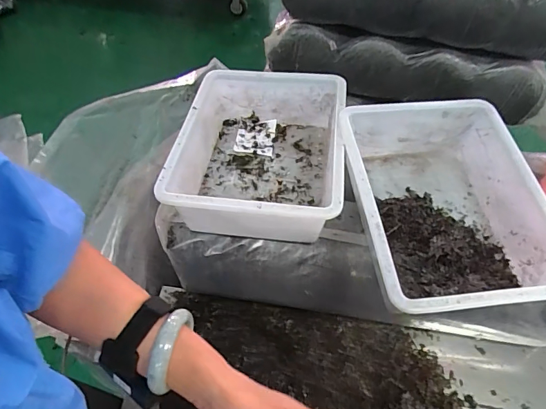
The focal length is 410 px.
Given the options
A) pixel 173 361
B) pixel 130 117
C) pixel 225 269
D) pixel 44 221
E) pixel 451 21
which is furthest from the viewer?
pixel 451 21

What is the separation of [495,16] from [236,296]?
993mm

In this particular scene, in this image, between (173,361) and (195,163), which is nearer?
(173,361)

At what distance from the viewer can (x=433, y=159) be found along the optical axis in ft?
2.635

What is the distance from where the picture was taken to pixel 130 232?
817 mm

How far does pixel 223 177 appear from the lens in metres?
0.779

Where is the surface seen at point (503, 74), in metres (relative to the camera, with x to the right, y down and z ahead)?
(0.653, -0.369, 1.157)

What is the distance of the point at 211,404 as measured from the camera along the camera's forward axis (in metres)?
0.332

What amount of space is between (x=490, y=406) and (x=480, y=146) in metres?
0.459

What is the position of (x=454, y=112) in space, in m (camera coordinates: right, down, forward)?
(0.330, -0.166, 0.743)

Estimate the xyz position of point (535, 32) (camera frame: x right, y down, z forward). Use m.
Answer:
(0.700, -0.459, 1.087)

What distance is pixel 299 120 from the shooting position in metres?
0.882

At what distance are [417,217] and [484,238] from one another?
127 millimetres

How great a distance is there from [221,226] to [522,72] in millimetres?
993

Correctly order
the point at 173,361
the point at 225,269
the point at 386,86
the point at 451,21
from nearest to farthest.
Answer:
the point at 173,361 → the point at 225,269 → the point at 451,21 → the point at 386,86

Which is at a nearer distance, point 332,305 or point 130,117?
point 332,305

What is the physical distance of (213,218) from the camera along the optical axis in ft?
2.086

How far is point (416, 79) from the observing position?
1.247 meters

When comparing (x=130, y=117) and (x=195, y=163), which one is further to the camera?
(x=130, y=117)

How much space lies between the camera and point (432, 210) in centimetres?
71.6

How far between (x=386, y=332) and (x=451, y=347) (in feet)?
0.429

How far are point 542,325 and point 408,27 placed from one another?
3.001 ft

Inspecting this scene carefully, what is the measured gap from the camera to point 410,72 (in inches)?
48.46
